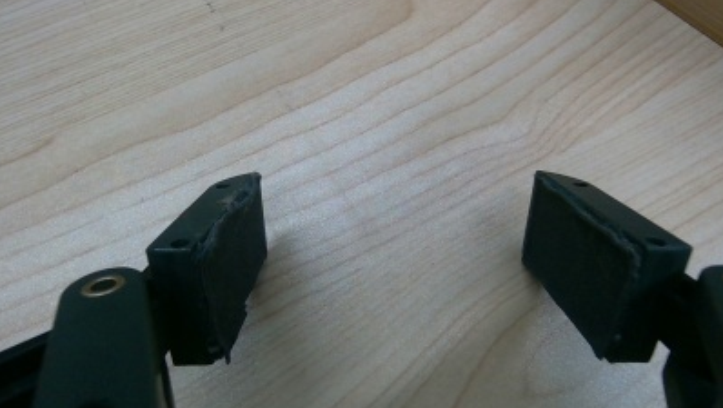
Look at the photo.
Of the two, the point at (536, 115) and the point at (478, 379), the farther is the point at (536, 115).
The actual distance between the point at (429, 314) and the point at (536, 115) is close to 7.2 centimetres.
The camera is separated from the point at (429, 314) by 9.6 centimetres.
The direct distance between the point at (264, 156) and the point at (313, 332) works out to 5.4 centimetres.
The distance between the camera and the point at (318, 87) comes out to 13.0 centimetres.
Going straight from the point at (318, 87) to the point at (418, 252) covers 6.4 centimetres.
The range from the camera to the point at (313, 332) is 9.5 centimetres.
